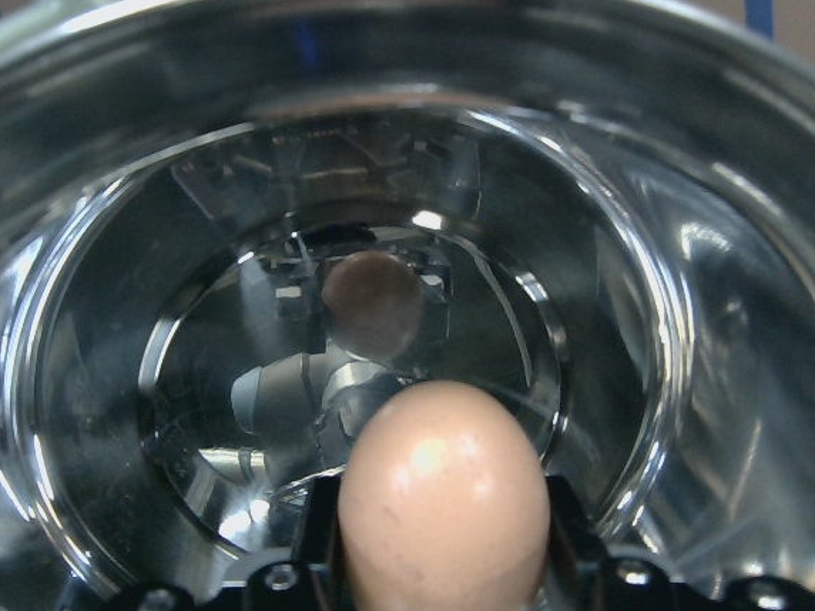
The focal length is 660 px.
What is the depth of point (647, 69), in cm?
9.4
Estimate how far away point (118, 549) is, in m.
0.194
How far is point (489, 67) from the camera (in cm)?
9.5
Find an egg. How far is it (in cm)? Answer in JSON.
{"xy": [443, 503], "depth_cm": 12.2}
